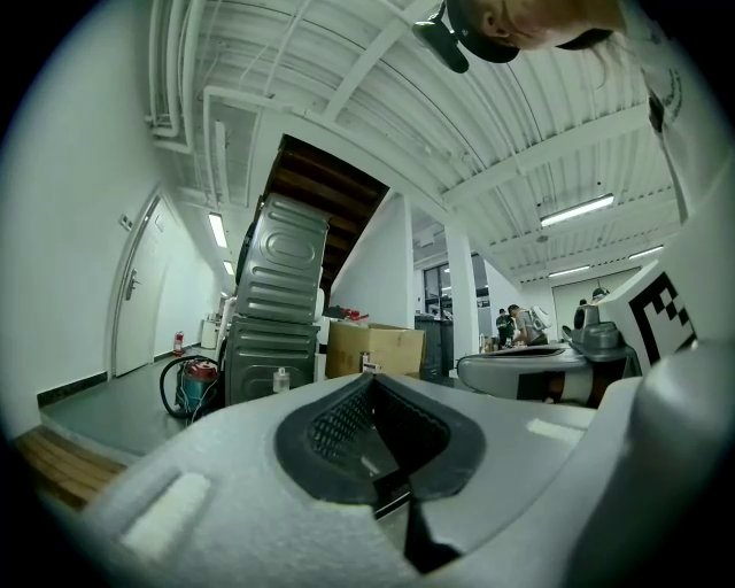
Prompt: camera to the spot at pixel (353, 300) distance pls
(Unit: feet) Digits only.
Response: 7.4

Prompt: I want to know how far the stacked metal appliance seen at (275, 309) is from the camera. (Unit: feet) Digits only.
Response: 3.0

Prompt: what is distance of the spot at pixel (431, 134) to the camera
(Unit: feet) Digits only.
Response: 4.1

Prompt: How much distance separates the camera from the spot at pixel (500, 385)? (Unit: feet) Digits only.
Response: 0.3

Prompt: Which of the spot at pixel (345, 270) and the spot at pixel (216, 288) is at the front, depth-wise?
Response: spot at pixel (345, 270)

